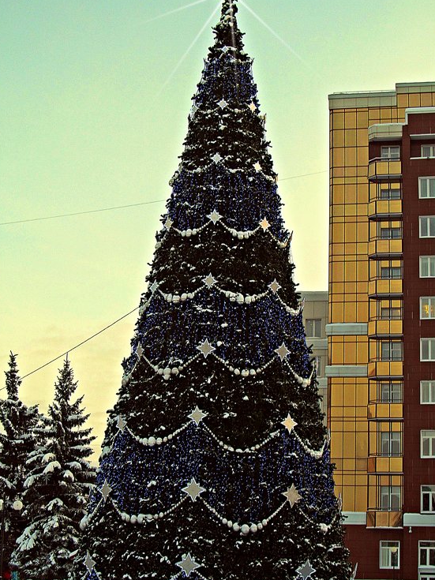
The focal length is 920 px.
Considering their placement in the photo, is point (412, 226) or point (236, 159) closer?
point (236, 159)

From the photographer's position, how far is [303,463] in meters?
18.9

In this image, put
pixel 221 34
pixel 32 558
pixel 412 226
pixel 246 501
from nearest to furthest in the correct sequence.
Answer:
pixel 246 501, pixel 221 34, pixel 32 558, pixel 412 226

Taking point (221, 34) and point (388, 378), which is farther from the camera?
point (388, 378)

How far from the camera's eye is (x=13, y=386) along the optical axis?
1741 inches

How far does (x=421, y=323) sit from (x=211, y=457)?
3633cm

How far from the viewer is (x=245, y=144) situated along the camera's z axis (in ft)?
68.8

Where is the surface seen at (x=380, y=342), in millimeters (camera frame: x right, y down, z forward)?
(9917, 3226, 55871)

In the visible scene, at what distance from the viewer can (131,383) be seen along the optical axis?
1964cm

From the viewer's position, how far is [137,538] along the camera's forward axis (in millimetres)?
18131

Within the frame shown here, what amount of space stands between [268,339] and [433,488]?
35266 mm

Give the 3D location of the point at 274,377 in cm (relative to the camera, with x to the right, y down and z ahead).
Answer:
(119, 183, 1916)

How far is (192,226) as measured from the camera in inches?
797

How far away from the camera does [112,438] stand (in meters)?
19.8

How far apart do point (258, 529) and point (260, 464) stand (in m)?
1.30

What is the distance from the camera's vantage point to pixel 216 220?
20.1 meters

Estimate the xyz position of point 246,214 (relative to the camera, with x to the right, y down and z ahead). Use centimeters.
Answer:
(65, -168, 2027)

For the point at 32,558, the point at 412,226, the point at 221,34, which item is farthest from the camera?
the point at 412,226

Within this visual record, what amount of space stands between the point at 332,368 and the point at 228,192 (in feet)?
125

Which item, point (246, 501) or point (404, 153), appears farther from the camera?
point (404, 153)

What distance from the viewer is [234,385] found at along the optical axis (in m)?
18.9

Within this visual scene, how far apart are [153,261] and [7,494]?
81.4 feet

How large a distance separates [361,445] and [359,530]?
5.20 m
